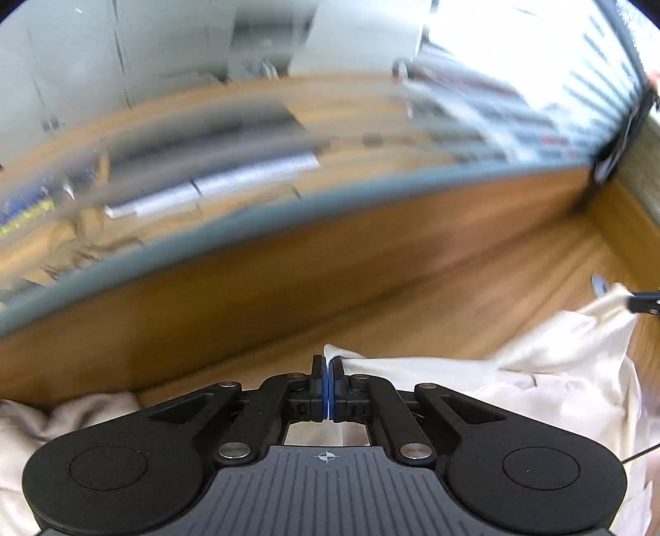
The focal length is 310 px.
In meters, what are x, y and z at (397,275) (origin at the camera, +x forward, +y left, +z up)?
(0.275, -0.066, 0.007)

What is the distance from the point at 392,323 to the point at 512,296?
0.505ft

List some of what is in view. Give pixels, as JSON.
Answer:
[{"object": "garment", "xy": [548, 371]}]

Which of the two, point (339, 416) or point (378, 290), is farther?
point (378, 290)

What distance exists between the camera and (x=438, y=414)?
0.073 m

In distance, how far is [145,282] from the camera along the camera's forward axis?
0.447ft

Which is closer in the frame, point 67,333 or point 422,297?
point 67,333

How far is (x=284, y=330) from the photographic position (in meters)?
0.250

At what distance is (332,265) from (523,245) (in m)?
0.306

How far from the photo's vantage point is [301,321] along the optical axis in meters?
0.252

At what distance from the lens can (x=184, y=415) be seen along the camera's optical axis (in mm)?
76

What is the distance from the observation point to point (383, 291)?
28.7 centimetres

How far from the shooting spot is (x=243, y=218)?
0.146m

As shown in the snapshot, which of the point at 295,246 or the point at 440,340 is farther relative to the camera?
the point at 440,340

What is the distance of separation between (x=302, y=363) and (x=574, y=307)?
35.3 centimetres

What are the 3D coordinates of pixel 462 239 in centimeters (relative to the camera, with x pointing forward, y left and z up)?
(28.0, -13.5, 4.3)

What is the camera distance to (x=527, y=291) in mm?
311

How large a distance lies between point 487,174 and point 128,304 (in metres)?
0.268
